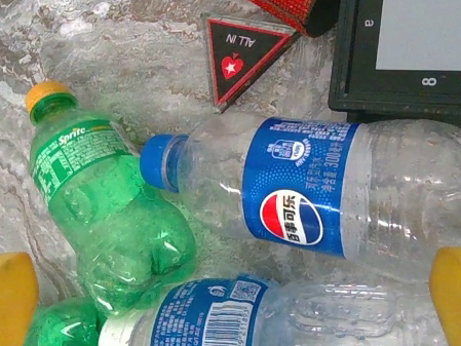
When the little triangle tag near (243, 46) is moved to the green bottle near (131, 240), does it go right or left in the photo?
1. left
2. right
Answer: 1
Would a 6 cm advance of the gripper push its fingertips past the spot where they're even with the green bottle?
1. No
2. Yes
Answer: 1
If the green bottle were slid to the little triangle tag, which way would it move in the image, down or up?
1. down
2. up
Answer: 2
